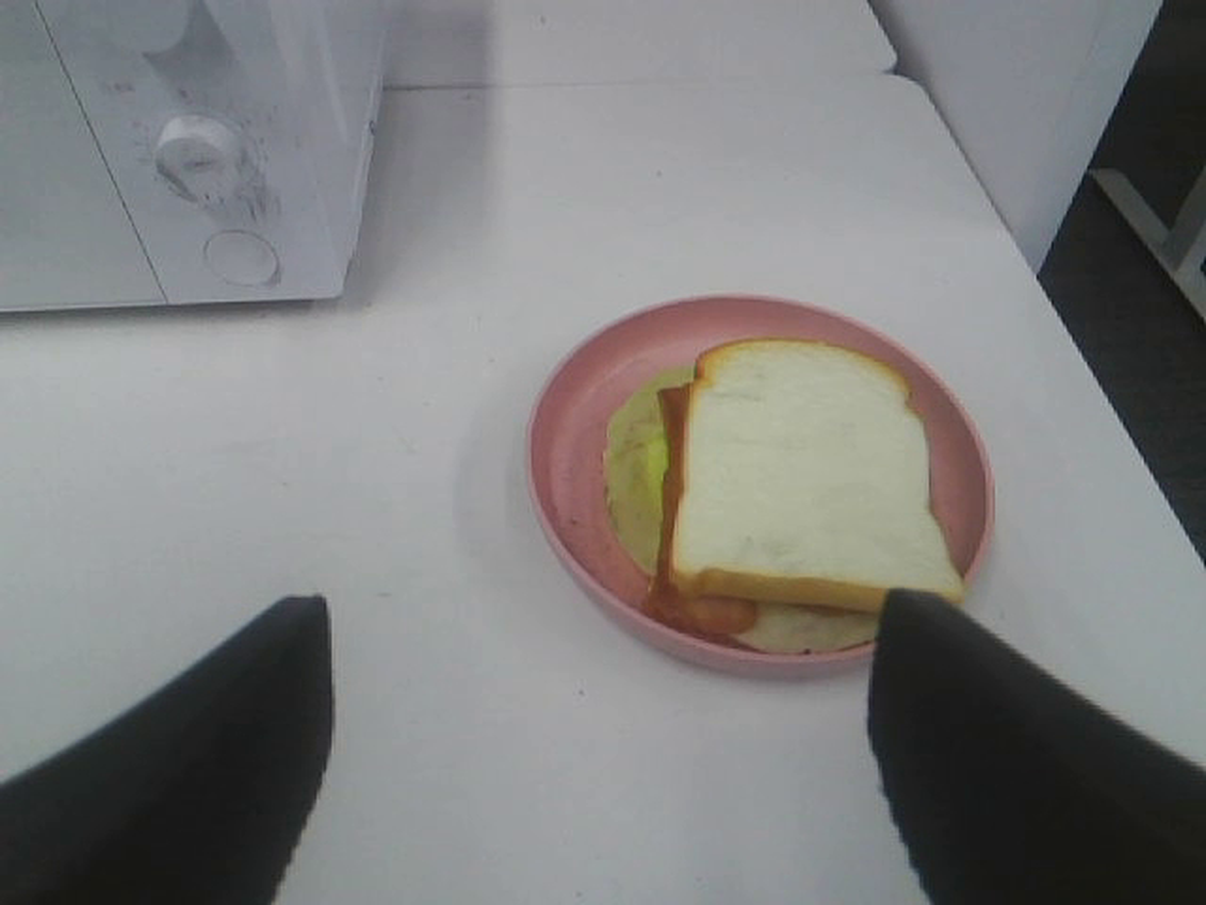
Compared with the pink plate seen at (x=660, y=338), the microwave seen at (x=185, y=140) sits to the left in the photo.
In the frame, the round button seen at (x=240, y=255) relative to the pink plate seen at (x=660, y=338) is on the left.
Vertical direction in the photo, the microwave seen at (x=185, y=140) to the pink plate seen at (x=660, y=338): down.
